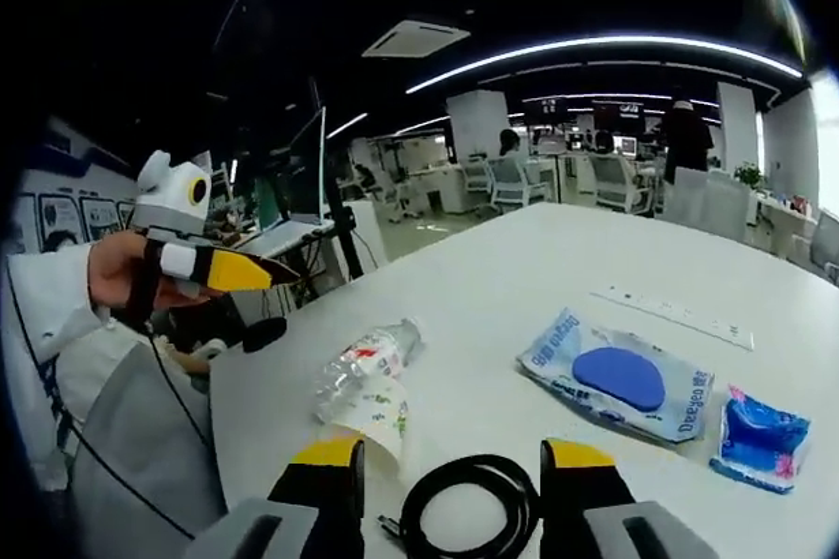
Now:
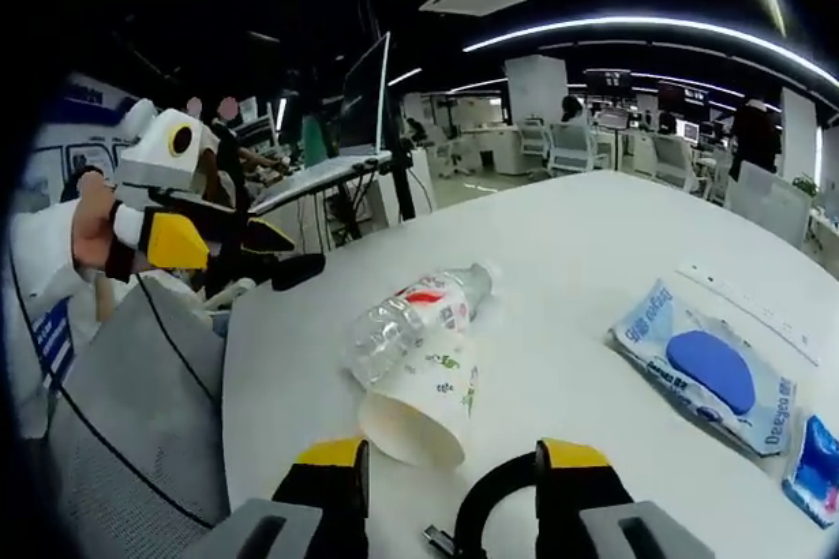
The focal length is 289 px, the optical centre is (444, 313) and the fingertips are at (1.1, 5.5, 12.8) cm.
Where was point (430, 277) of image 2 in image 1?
[368, 335]
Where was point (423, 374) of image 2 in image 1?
[362, 408]
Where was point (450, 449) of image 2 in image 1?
[389, 462]
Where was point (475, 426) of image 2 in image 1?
[407, 444]
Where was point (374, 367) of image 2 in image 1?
[333, 408]
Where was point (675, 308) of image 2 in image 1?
[583, 330]
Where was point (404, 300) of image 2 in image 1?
[350, 355]
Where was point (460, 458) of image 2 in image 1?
[396, 468]
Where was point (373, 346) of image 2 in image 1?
[330, 393]
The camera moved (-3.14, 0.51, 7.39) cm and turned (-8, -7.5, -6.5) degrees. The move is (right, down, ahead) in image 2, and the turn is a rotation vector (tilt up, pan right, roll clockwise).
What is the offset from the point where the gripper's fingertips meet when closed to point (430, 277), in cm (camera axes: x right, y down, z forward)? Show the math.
Same point in image 1: (368, 335)
Lens distortion: too large to triangulate
Estimated depth ≈ 26.0 cm
Right of the camera = (x − centre x) × depth ÷ focal length = (430 − 444) × 26.0 ÷ 289 = -1.3 cm
Down from the camera = (y − centre y) × depth ÷ focal length = (277 − 313) × 26.0 ÷ 289 = -3.2 cm
Offset = (right, down, depth) − fingertips = (-1.3, -3.2, 26.0) − (1.1, 5.5, 12.8) = (-2.4, -8.7, 13.2) cm
Would the fingertips close on that exact spot? no
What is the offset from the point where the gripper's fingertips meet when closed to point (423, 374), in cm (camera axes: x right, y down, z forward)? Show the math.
Same point in image 1: (362, 408)
Lens distortion: too large to triangulate
Estimated depth ≈ 15.8 cm
Right of the camera = (x − centre x) × depth ÷ focal length = (423 − 444) × 15.8 ÷ 289 = -1.1 cm
Down from the camera = (y − centre y) × depth ÷ focal length = (374 − 313) × 15.8 ÷ 289 = 3.3 cm
Offset = (right, down, depth) − fingertips = (-1.1, 3.3, 15.8) − (1.1, 5.5, 12.8) = (-2.2, -2.2, 3.0) cm
Would the fingertips close on that exact spot? no
